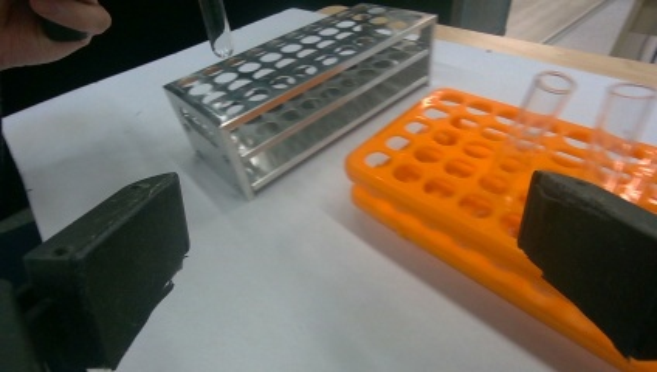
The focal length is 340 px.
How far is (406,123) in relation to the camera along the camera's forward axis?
245 millimetres

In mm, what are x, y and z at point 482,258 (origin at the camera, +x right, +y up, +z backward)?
(82, -38, -177)

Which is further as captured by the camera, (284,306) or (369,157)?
(369,157)

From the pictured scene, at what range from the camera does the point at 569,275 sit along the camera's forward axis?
73mm

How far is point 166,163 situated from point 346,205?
0.609 feet

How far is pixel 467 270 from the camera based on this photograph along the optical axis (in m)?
0.189

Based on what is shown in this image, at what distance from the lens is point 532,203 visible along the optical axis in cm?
8.0

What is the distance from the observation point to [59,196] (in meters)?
0.307

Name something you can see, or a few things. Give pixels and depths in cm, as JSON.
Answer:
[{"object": "metal rack", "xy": [310, 86], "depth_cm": 26.2}]

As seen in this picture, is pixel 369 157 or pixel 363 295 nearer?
pixel 363 295

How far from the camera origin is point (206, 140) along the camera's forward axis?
266mm

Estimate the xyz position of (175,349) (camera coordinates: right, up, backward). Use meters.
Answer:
(-0.087, -0.094, -0.191)

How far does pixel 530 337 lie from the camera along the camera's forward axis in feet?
0.575

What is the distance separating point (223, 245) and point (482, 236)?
171 millimetres

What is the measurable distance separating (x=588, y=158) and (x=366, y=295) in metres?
0.134

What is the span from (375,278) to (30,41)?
0.288 m

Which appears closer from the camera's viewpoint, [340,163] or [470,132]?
[470,132]

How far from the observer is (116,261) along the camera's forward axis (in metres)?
0.063
